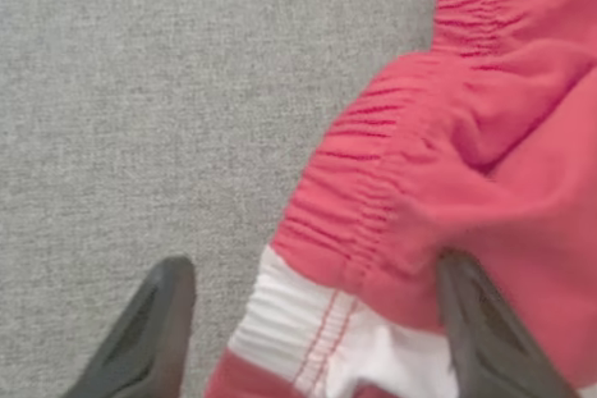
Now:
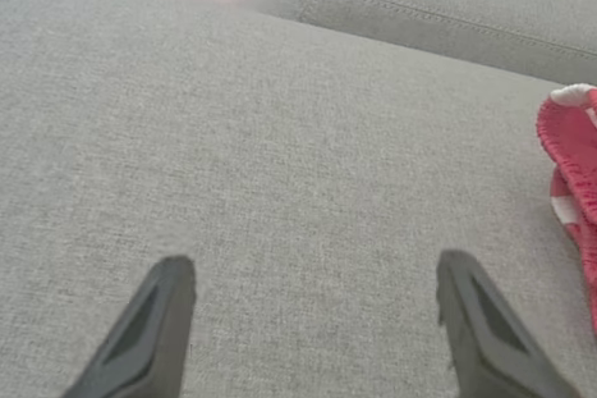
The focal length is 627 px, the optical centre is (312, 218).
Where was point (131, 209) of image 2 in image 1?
out of view
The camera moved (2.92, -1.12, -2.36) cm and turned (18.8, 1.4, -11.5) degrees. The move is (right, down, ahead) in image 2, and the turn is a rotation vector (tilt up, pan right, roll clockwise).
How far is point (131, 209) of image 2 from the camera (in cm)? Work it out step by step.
Same point in image 1: out of view, so can't triangulate
Depth ≈ 23.3 cm
